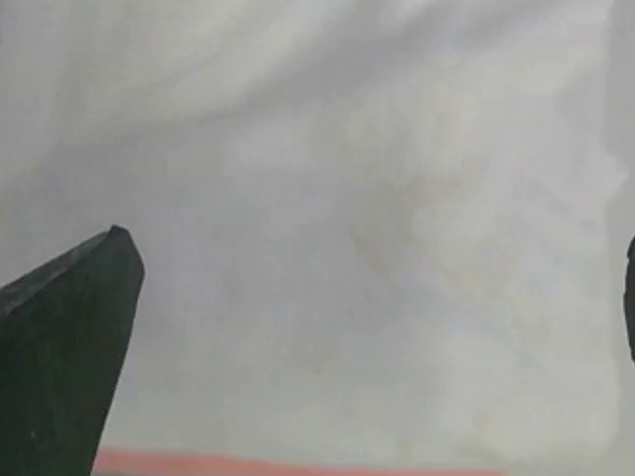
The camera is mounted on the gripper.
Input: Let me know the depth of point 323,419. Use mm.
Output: 260
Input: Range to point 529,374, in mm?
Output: 296
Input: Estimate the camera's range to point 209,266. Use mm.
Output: 248
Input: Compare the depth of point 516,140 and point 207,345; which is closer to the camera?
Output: point 207,345
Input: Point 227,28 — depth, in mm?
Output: 260
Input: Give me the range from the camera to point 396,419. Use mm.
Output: 269
